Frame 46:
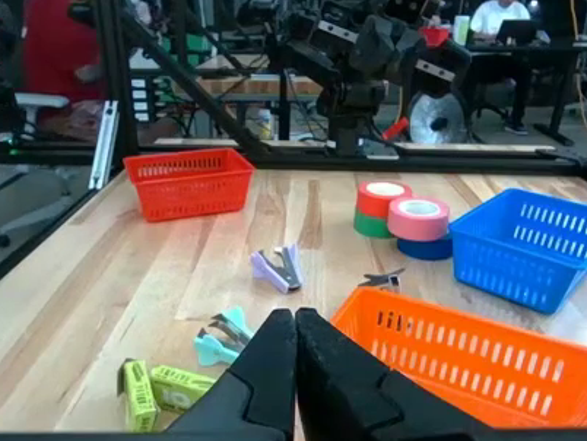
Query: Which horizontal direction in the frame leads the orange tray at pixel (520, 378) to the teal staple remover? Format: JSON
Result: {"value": "left"}
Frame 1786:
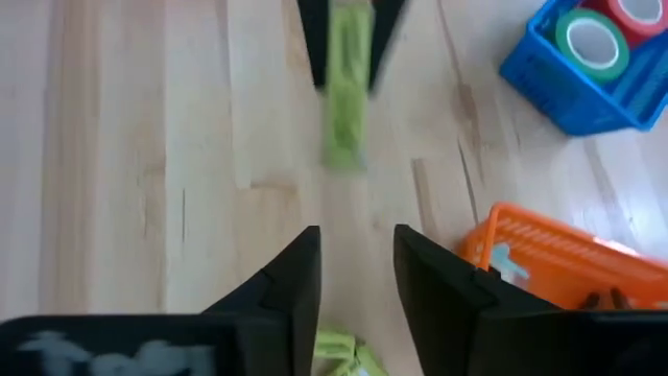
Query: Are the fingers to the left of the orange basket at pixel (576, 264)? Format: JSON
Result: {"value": true}
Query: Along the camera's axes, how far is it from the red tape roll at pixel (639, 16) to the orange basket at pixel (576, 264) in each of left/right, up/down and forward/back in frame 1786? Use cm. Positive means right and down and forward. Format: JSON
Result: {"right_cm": -7.2, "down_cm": 19.3, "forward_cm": -3.1}
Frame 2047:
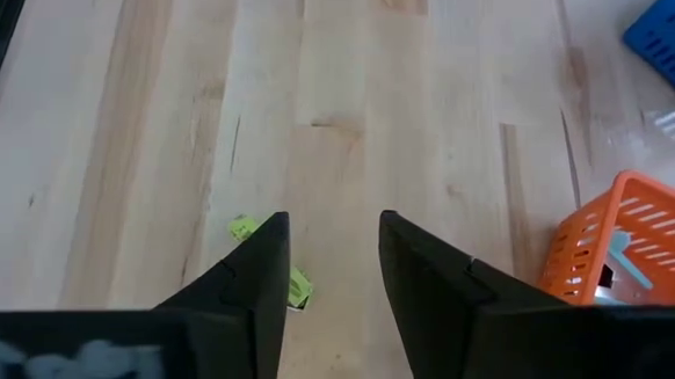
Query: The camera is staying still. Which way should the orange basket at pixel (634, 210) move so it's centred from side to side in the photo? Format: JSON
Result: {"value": "left"}
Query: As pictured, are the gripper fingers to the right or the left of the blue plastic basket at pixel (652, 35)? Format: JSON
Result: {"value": "left"}
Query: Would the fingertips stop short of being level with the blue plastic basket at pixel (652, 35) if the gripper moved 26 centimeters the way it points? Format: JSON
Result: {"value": false}
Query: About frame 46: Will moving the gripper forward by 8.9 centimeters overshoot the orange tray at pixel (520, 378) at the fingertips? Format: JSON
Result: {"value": false}
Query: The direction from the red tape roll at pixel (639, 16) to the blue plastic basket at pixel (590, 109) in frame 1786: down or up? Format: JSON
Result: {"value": "down"}
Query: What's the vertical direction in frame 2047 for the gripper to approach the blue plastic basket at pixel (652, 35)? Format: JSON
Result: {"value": "up"}
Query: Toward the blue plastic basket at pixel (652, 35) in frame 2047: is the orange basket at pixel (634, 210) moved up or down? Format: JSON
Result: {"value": "up"}
